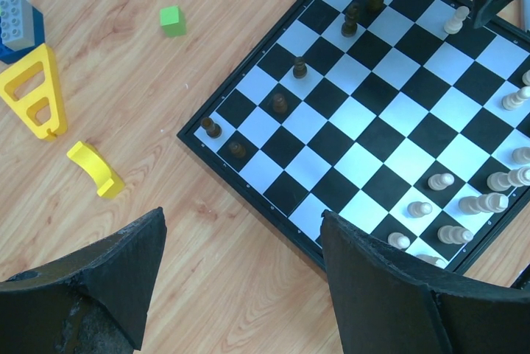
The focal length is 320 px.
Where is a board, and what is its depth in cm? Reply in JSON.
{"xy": [394, 118], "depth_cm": 32.9}
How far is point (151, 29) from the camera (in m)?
0.42
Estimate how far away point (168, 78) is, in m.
0.41
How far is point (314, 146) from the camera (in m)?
0.34
